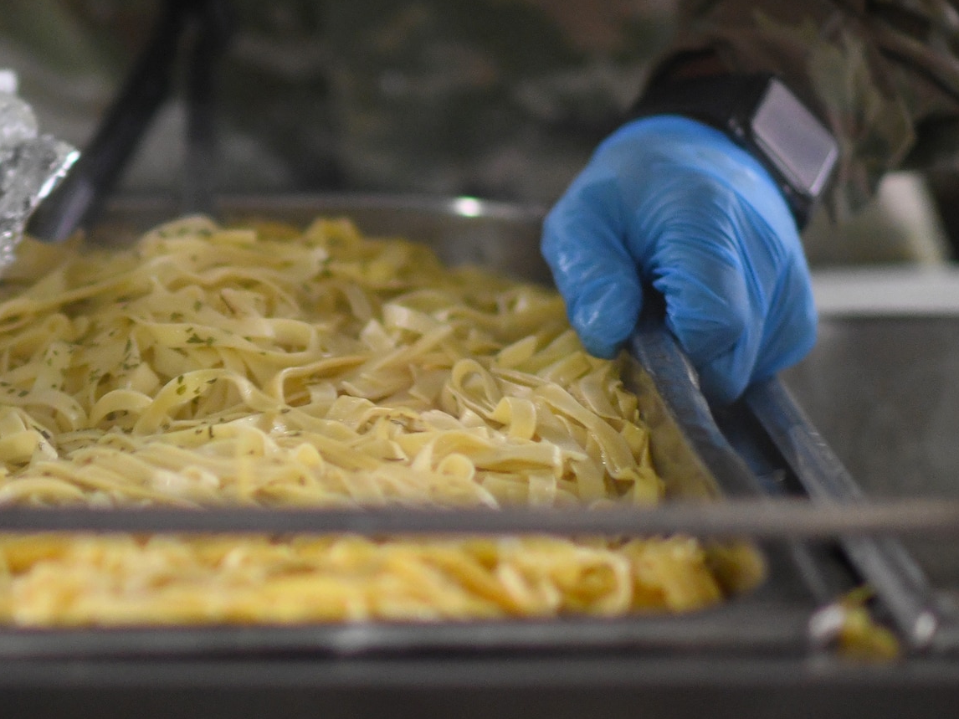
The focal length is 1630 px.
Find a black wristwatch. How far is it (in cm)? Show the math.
Position in the image: (756, 127)
Endpoints: (659, 80), (832, 171)
Apparent size = √((832 − 659)² + (171 − 80)²) = 195 px
True size ≈ 7.0 cm
Distance from the camera = focal length × true size / apparent size = 1630 × 7.0 / 195 = 58.5 cm
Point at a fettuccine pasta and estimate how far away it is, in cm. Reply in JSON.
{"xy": [217, 432], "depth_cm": 51.6}
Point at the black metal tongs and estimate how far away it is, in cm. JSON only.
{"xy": [146, 99], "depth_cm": 67.2}
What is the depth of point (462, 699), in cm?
39.4
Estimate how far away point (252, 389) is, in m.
0.54
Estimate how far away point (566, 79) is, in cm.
82.0
